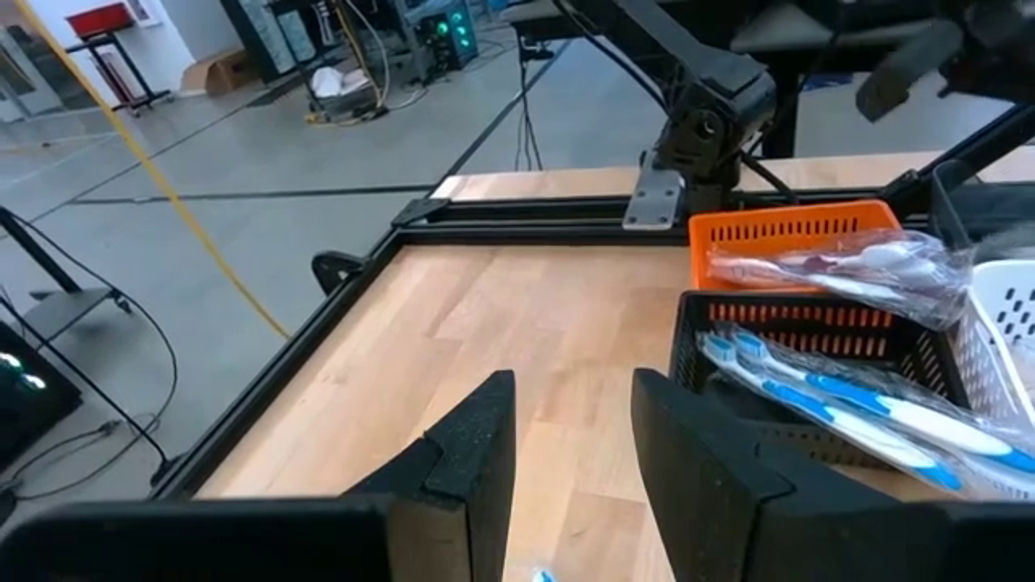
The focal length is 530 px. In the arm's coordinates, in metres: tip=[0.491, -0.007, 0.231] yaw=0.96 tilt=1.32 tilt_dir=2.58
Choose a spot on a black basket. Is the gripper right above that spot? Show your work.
Black basket: at (820, 324)
Where the gripper would land: below the image
Offset right in the image ≈ 0.162 m
Offset up in the image ≈ 0.203 m
Image right, in the arm's axes = (cos(yaw), sin(yaw)) = (cos(0.96), sin(0.96)) = (0.574, 0.819)
Image up, in the arm's axes = (-sin(yaw), cos(yaw)) = (-0.819, 0.574)
Move = offset right · image right + offset up · image up = 0.162 · (0.574, 0.819) + 0.203 · (-0.819, 0.574) = (-0.073, 0.249) m
Target = tip + move = (0.491, -0.007) + (-0.073, 0.249) = (0.418, 0.242) m
Length of the move = √((-0.073)² + 0.249²) = 0.259 m
Lined up (within 0.02 m)? 0.259 ≥ 0.02, so no
